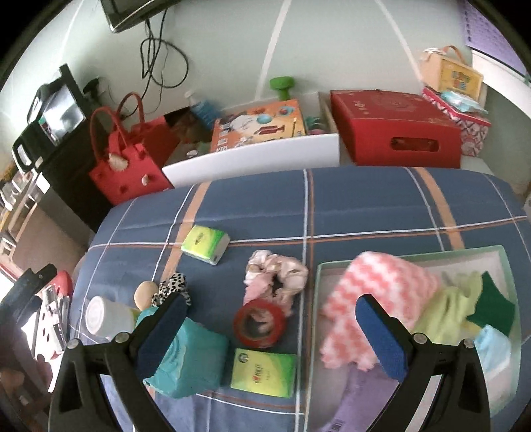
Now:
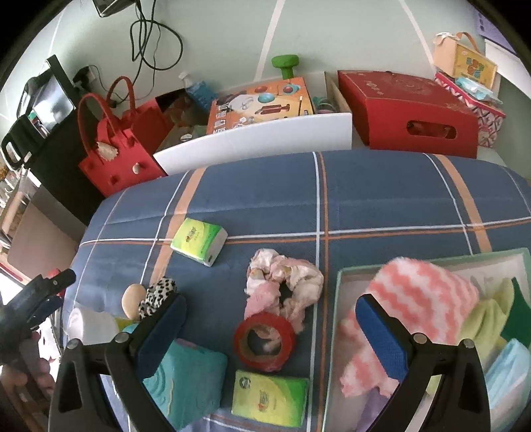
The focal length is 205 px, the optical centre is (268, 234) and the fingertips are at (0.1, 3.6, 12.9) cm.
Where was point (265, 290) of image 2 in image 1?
[260, 280]
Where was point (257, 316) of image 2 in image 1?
[254, 302]
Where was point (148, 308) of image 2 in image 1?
[160, 299]
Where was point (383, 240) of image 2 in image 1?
[361, 241]
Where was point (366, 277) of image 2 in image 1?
[343, 269]
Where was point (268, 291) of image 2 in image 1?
[263, 281]
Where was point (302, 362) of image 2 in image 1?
[291, 340]
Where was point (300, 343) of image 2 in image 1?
[289, 324]
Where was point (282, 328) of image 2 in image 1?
[274, 312]
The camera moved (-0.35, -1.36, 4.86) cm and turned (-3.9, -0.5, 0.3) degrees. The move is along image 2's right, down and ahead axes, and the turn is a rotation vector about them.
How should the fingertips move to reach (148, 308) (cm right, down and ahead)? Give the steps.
In image 1: (160, 299)
Lens distortion: too large to triangulate
Estimated depth: about 19.2 cm
Right of the camera: about -13.7 cm
Down from the camera: about 8.4 cm
Offset = (right, down, depth) - fingertips = (-13.7, 8.4, 19.2) - (0.1, 3.6, 12.9) = (-13.8, 4.8, 6.3) cm
Between the fingers? no
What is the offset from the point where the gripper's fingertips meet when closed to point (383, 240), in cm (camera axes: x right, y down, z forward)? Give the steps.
In image 1: (361, 241)
Lens distortion: too large to triangulate
Estimated depth: about 19.8 cm
Right of the camera: about 12.5 cm
Down from the camera: about 0.6 cm
Offset = (right, down, depth) - fingertips = (12.5, 0.6, 19.8) - (0.1, 3.6, 12.9) = (12.4, -3.0, 6.9) cm
Between the fingers? no
